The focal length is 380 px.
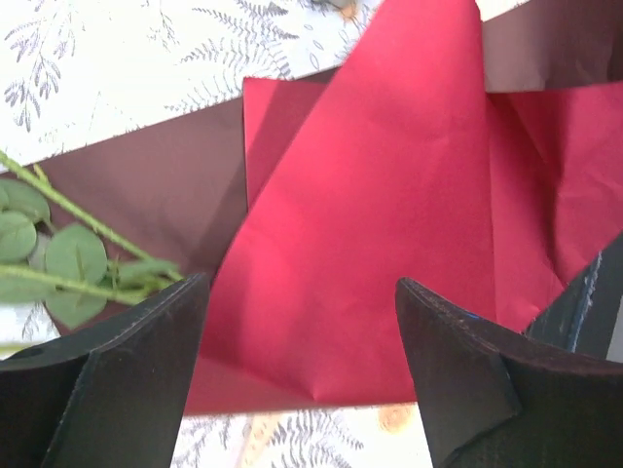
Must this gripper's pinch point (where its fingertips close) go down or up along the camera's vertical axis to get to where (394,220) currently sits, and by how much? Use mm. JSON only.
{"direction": "up", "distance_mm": 30}

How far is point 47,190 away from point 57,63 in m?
0.084

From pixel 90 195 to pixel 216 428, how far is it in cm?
18.3

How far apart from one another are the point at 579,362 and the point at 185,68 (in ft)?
0.892

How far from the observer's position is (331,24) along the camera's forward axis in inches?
11.71

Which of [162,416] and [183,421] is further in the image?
[183,421]

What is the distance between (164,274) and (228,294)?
5.1 cm

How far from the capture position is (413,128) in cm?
25.2

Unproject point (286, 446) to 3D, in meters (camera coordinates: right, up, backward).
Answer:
(-0.013, -0.160, -0.292)

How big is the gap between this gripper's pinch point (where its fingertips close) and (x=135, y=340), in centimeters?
7.3

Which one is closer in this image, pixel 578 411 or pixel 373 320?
pixel 578 411

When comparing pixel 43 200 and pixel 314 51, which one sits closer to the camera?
pixel 43 200

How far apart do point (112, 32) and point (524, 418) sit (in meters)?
0.294

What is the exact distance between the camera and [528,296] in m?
0.349

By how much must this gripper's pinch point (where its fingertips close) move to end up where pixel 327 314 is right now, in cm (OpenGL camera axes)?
(1.7, -3.3, -10.6)

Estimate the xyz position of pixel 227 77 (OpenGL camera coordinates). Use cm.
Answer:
(-5.5, 11.4, -27.1)

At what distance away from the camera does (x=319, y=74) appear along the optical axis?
29.4 cm

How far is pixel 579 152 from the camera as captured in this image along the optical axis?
0.324m

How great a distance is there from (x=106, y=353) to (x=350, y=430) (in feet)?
0.925

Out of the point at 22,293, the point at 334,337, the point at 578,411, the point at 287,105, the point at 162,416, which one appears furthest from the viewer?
the point at 287,105

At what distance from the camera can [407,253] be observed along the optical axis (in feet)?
0.910

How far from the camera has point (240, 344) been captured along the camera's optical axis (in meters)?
0.215

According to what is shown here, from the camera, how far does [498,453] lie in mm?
73

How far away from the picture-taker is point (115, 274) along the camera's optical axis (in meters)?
0.227

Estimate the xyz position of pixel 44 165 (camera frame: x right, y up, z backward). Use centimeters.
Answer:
(-16.1, 4.5, -23.4)

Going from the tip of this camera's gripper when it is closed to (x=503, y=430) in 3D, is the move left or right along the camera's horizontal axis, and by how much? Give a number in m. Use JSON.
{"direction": "right", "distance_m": 0.038}

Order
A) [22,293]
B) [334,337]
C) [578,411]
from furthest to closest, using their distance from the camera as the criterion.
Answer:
[334,337]
[22,293]
[578,411]
